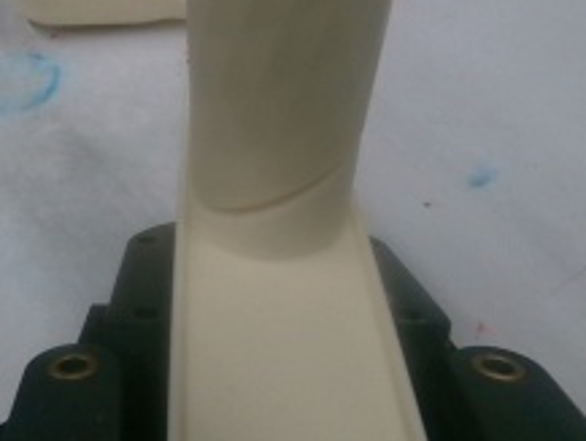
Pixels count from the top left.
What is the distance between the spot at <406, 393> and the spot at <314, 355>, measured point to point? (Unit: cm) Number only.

1.2

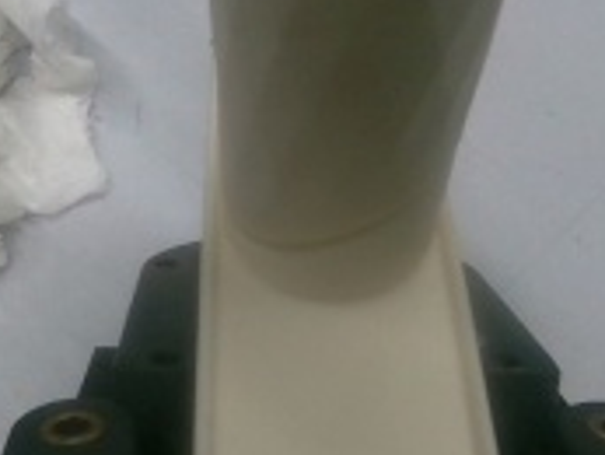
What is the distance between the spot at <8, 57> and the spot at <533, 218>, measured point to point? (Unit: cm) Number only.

15.5

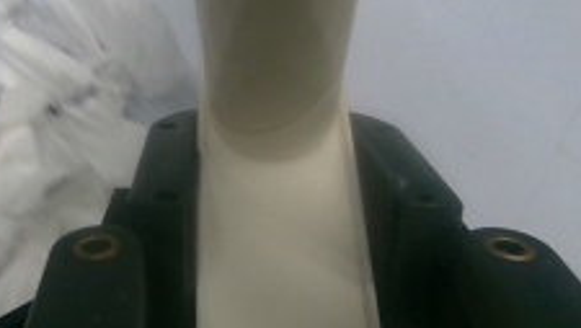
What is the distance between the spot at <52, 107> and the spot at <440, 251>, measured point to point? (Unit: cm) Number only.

12.9

